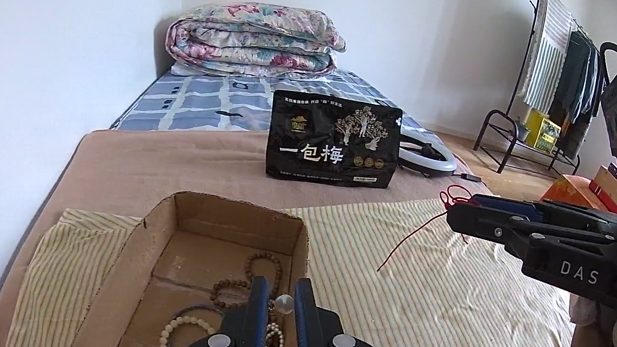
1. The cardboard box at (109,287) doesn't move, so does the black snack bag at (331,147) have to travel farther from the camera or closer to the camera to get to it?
closer
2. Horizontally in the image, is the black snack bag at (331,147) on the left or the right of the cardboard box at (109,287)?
right
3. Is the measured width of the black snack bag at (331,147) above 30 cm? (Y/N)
N
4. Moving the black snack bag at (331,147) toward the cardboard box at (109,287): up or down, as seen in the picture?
down
